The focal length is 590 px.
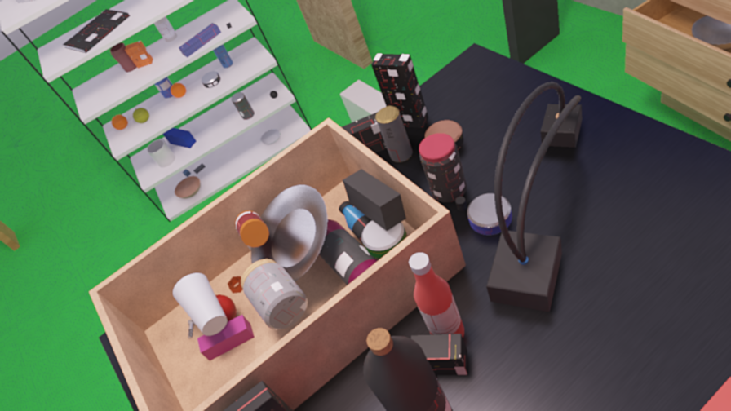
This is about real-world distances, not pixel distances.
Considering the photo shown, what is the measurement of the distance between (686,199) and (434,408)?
0.632 metres

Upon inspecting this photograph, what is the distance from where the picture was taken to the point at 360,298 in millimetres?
1002

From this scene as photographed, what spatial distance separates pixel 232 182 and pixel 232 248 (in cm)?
167.1

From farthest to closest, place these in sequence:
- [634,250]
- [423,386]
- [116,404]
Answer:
[116,404] → [634,250] → [423,386]

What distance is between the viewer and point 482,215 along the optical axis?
1.163 meters

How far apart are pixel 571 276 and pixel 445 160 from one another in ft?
1.052

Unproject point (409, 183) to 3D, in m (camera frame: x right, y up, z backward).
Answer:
(0.082, 0.040, -1.088)

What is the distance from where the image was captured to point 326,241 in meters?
1.185

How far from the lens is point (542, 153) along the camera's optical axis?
3.330 feet

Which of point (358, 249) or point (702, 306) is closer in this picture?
point (702, 306)

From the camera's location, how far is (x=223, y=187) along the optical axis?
290.6 centimetres

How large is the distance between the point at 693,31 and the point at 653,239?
1.210 metres

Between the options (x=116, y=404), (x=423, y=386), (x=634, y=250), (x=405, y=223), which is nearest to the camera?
(x=423, y=386)

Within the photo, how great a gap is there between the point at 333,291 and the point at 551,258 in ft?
1.415

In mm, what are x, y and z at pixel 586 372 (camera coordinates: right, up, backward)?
(355, -268, -948)

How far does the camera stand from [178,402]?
112.8cm

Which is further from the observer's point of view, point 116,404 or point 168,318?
point 116,404

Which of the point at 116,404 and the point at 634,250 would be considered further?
the point at 116,404

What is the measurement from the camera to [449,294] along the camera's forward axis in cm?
95.2

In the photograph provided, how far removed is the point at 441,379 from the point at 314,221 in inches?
15.17

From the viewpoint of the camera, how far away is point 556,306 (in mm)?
1035

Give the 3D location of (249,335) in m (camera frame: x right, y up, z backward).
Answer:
(-0.231, -0.258, -1.170)

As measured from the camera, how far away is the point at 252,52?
2.759 metres
